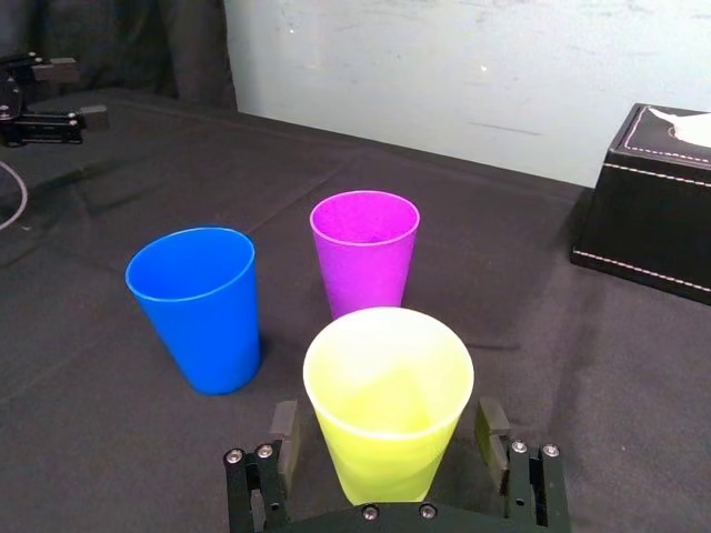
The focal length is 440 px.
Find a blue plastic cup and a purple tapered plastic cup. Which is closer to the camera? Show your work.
Blue plastic cup: at (191, 280), depth: about 25.8 cm
Purple tapered plastic cup: at (363, 230), depth: about 29.6 cm
Comparison: 25.8 < 29.6
Answer: blue plastic cup
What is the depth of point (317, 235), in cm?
24.3
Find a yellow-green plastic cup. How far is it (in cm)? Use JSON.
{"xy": [389, 372], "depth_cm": 20.0}
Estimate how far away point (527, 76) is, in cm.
66.7
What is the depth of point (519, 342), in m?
0.285
